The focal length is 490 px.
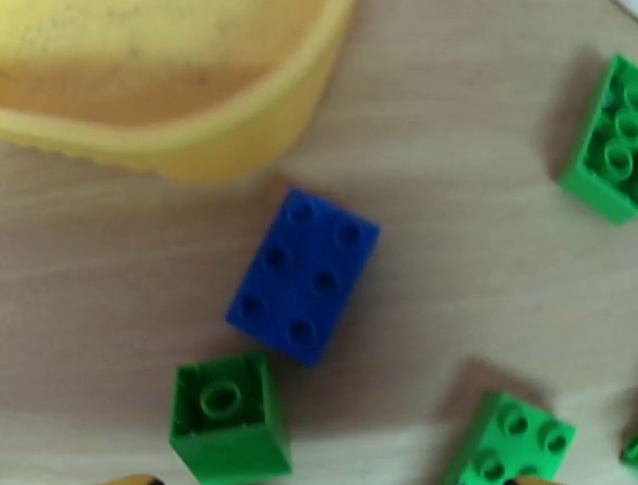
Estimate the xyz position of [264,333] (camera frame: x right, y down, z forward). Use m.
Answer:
(-0.016, 0.027, 0.143)

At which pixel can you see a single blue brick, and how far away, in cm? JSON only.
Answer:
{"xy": [304, 275], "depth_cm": 14.6}

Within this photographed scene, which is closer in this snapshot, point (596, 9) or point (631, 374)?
point (631, 374)

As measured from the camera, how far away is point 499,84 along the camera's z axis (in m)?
0.178

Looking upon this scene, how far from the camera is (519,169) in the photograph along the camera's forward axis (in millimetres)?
170

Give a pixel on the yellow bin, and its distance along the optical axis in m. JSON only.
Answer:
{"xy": [154, 140], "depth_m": 0.107}

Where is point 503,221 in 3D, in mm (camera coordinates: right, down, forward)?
(67, -8, 166)

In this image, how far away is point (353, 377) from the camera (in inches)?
6.20

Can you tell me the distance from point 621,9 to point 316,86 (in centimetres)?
17.3

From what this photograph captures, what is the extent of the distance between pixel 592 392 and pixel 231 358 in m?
0.131

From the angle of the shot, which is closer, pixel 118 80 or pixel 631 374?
pixel 631 374

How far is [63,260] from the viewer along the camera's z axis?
0.171 metres

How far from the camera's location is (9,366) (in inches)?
6.45

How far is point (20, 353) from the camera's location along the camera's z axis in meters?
0.165

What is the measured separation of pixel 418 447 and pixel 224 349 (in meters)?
0.075

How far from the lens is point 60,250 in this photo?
0.566 ft

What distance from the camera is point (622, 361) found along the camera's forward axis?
152mm

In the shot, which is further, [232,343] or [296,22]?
[296,22]

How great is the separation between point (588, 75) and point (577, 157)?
0.195ft
